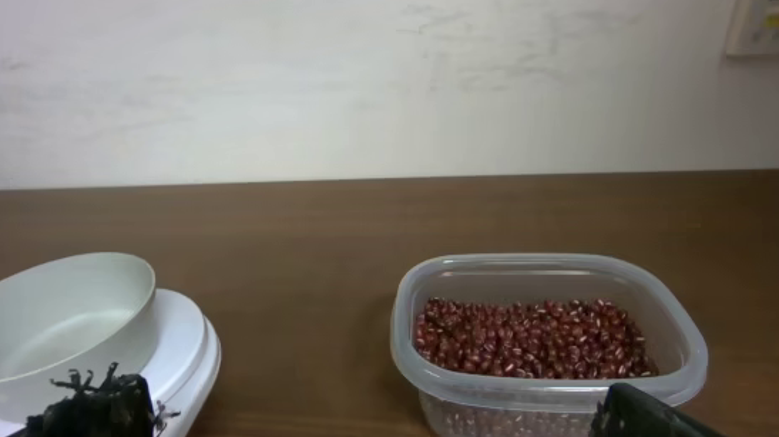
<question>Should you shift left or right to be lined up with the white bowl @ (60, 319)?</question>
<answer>Confirmed: left.</answer>
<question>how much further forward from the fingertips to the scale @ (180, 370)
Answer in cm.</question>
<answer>Something like 16 cm.</answer>
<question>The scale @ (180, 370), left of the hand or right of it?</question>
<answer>I'd say left.</answer>
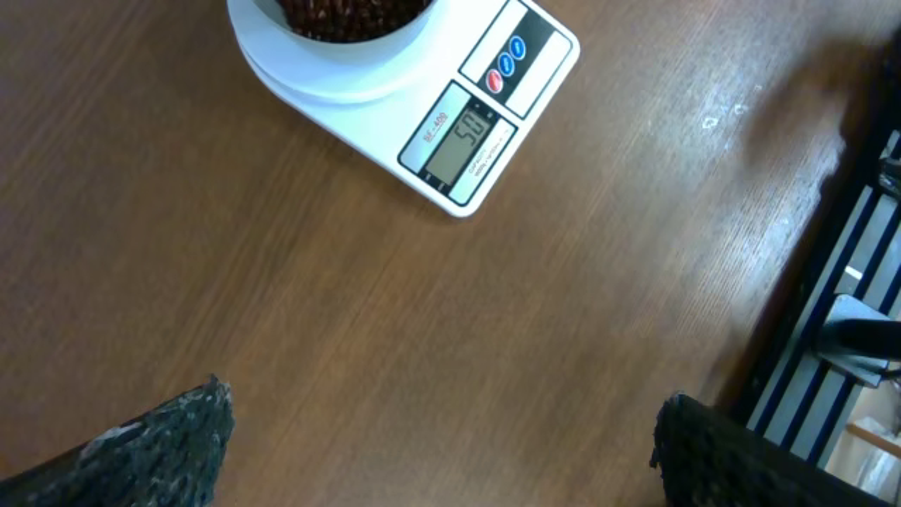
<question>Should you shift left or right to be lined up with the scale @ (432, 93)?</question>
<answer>Confirmed: left.</answer>
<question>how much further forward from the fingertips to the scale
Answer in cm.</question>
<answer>Something like 25 cm.</answer>
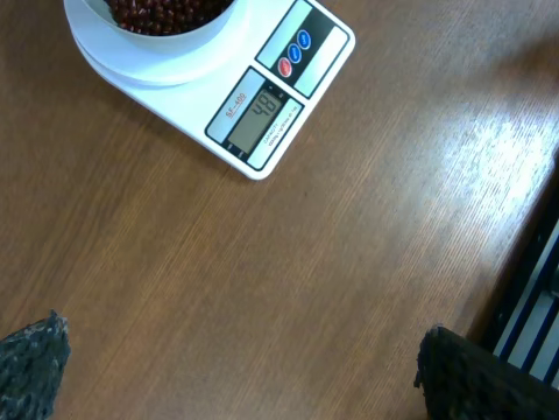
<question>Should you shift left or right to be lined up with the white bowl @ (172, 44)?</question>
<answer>Confirmed: left.</answer>
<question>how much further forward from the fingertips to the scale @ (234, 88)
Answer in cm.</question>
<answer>Something like 25 cm.</answer>
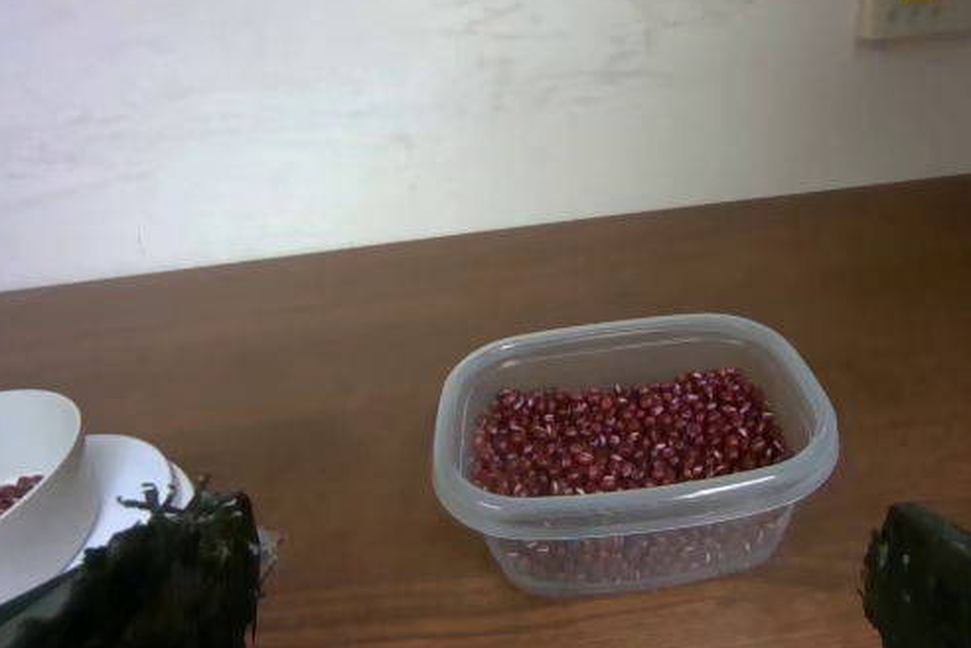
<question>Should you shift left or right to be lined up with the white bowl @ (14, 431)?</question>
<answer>Confirmed: left.</answer>
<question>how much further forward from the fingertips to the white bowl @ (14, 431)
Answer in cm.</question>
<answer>Something like 17 cm.</answer>
